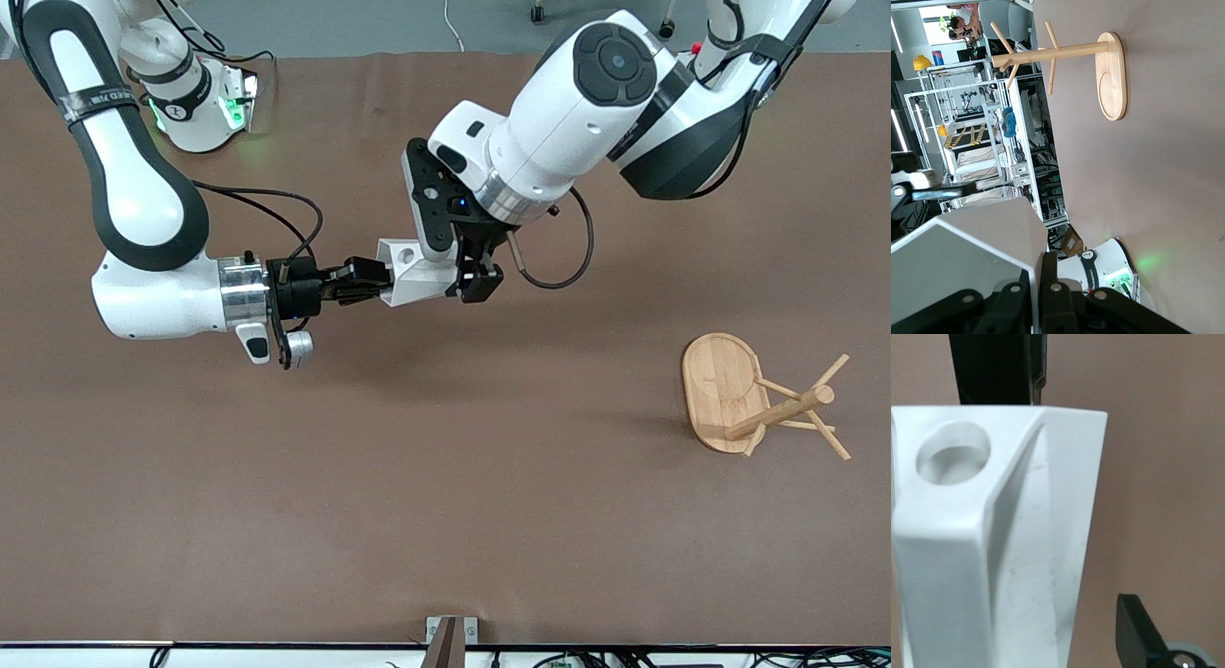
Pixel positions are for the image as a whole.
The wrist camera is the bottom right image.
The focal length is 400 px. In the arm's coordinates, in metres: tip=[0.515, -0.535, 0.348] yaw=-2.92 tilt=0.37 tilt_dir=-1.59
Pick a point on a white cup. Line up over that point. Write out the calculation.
White cup: pixel (989, 557)
Where the gripper would land: (998, 618)
Error right in the picture: about -0.003 m
Error up in the picture: about 0.022 m
Picture right, in the arm's axes = (cos(yaw), sin(yaw)) = (cos(-2.92), sin(-2.92)) = (-0.976, -0.220)
Picture up, in the arm's axes = (-sin(yaw), cos(yaw)) = (0.220, -0.976)
Move = error right * picture right + error up * picture up = -0.003 * (-0.976, -0.220) + 0.022 * (0.220, -0.976) = (0.008, -0.021) m
Target = tip + move = (0.515, -0.535) + (0.008, -0.021) = (0.523, -0.556) m
Distance to move = sqrt(0.008^2 + (-0.021)^2) = 0.022 m
Lined up before moving (within 0.02 m)? 0.022 >= 0.02, so no
